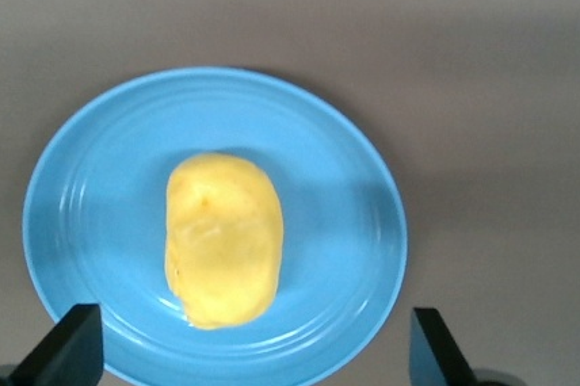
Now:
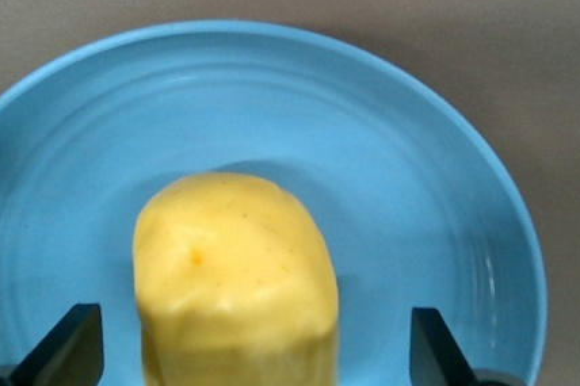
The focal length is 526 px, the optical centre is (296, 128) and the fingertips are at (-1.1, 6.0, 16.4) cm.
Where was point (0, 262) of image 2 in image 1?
[79, 191]
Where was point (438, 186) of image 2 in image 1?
[348, 167]
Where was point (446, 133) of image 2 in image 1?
[355, 143]
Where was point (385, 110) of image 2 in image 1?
[322, 125]
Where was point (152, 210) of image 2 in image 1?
[181, 172]
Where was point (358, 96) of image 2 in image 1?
[307, 115]
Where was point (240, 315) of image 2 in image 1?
[226, 235]
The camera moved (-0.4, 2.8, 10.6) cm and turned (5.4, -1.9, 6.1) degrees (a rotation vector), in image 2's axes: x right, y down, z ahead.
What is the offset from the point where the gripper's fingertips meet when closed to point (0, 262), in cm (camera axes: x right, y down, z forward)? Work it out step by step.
In image 1: (79, 191)
Lens distortion: small
Without the rotation = (79, 191) rotated by (-5.4, 1.9, -6.1) degrees = (106, 263)
Parallax in x = 106 - 0 = 106 px
Pixels from centre = 106 - 296 = -190 px
Depth = (focal length · move right - pixels from centre · move ahead) / parallax = (526 · (-0.4) - (-190) · 10.6) / 106 = (-210.4 - (-2014)) / 106 = 1803.6 / 106 = 17.0 cm
Right of the camera ≈ -9.7 cm
Down from the camera ≈ 4.4 cm
From the fingertips = (right, down, depth) - fingertips = (-9.7, 4.4, 17.0) - (-1.1, 6.0, 16.4) = (-8.6, -1.6, 0.6) cm
Between the fingers? no
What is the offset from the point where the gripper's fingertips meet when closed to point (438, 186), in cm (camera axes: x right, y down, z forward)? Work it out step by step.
In image 1: (348, 167)
Lens distortion: small
Without the rotation = (348, 167) rotated by (-5.4, 1.9, -6.1) degrees = (373, 211)
Parallax in x = 373 - 438 = -65 px
Pixels from centre = 373 - 296 = 77 px
Depth = (focal length · move right - pixels from centre · move ahead) / parallax = (526 · (-0.4) - 77 · 10.6) / (-65) = (-210.4 - 816.2) / (-65) = -1026.6 / (-65) = 15.8 cm
Right of the camera = (x - centre x) · depth / focal length = (438 - 296) · 15.8 / 526 = 4.3 cm
Down from the camera = (y - centre y) · depth / focal length = (186 - 128) · 15.8 / 526 = 1.7 cm
From the fingertips = (right, down, depth) - fingertips = (4.3, 1.7, 15.8) - (-1.1, 6.0, 16.4) = (5.4, -4.3, -0.6) cm
Between the fingers? no
